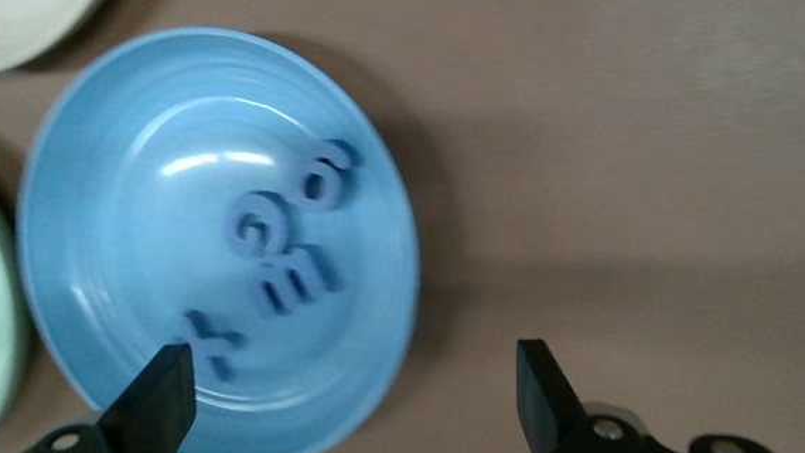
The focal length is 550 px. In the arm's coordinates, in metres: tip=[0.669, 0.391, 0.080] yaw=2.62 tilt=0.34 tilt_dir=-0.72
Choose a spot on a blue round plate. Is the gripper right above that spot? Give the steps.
Blue round plate: pixel (215, 204)
Spot straight below the gripper: (425, 278)
Offset right in the image ≈ -0.101 m
Offset up in the image ≈ 0.030 m
Image right, in the arm's axes = (cos(yaw), sin(yaw)) = (cos(2.62), sin(2.62)) = (-0.867, 0.498)
Image up, in the arm's axes = (-sin(yaw), cos(yaw)) = (-0.498, -0.867)
Move = offset right · image right + offset up · image up = -0.101 · (-0.867, 0.498) + 0.030 · (-0.498, -0.867) = (0.073, -0.076) m
New position = tip + move = (0.669, 0.391) + (0.073, -0.076) = (0.742, 0.315) m
Length of the move = √(0.073² + (-0.076)²) = 0.105 m
Lined up (within 0.02 m)? 0.105 ≥ 0.02, so no
